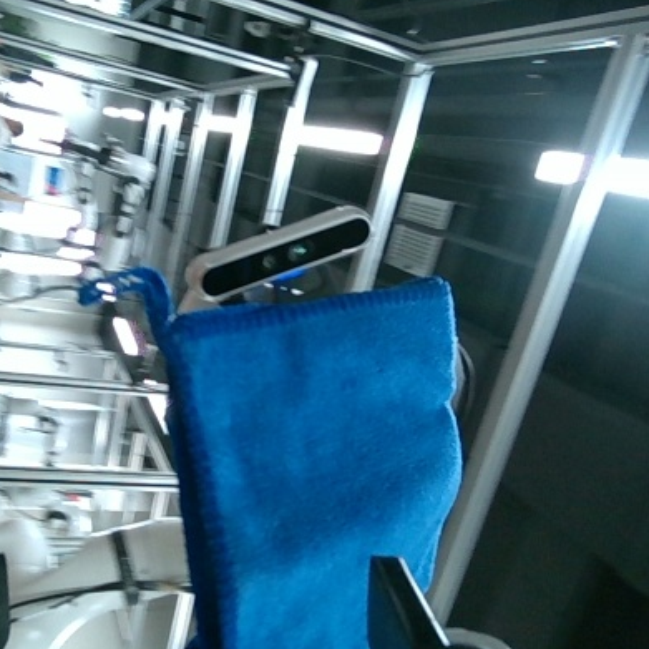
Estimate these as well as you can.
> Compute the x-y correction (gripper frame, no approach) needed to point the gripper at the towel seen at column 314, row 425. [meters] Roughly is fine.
Right 0.04m / up 0.04m
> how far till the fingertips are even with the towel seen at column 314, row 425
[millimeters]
29mm
